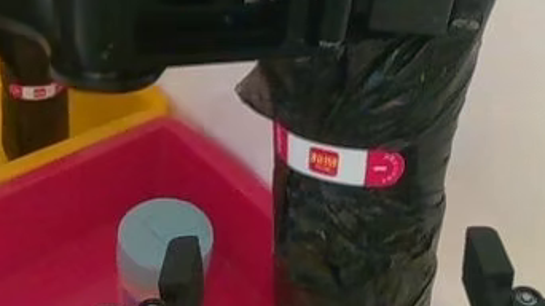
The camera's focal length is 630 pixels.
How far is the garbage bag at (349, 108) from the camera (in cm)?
15.0
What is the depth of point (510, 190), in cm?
28.6
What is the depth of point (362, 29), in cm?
12.9
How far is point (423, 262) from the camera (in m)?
0.166
